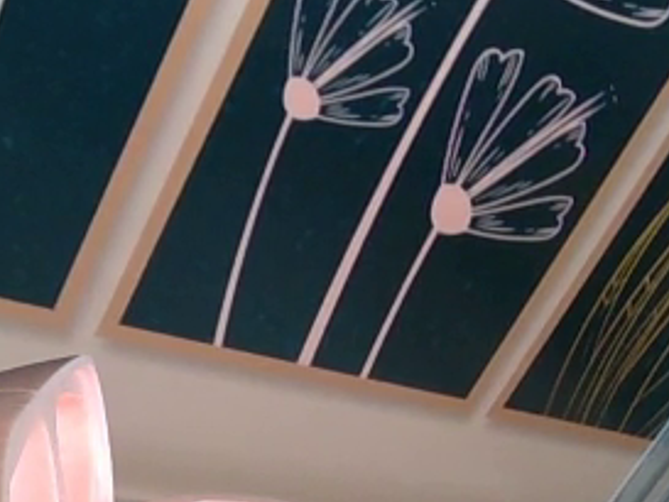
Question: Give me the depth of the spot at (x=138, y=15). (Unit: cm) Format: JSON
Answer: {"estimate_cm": 49.5}

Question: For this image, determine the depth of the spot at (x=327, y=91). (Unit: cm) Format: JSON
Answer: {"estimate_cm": 57.3}

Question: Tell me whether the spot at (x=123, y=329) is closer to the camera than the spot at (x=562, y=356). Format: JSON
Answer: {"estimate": true}

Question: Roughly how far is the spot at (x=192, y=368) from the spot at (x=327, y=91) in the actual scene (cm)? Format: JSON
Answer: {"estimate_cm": 19.4}

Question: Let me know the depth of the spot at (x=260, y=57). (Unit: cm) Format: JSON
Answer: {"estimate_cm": 54.1}

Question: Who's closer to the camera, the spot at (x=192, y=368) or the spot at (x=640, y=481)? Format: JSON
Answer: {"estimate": "spot at (x=192, y=368)"}

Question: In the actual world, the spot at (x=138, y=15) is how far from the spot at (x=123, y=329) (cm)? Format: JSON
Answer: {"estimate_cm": 18.9}

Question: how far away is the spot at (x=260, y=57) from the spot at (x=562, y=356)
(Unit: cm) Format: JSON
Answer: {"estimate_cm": 38.8}

